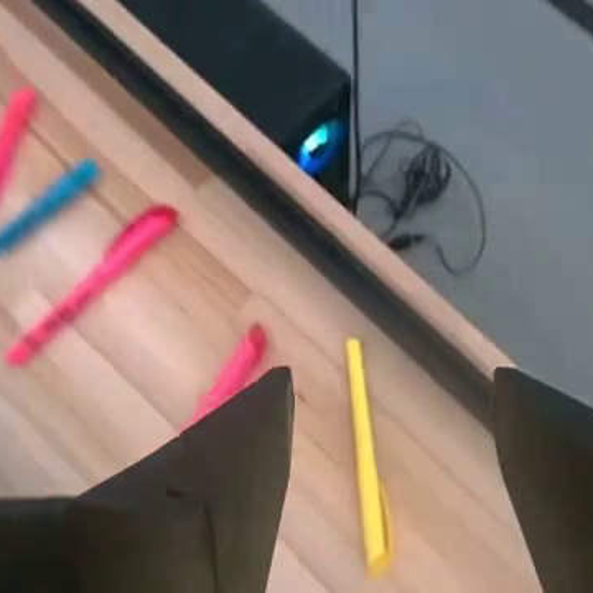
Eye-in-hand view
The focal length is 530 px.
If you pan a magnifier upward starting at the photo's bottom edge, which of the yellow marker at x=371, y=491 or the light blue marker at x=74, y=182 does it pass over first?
The yellow marker

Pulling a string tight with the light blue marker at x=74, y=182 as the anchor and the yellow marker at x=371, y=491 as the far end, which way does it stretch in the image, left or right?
Right

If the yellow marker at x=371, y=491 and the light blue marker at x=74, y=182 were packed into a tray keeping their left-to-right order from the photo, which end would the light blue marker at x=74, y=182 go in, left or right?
Left

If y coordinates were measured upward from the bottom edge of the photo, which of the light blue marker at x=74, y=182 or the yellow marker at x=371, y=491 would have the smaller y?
The yellow marker

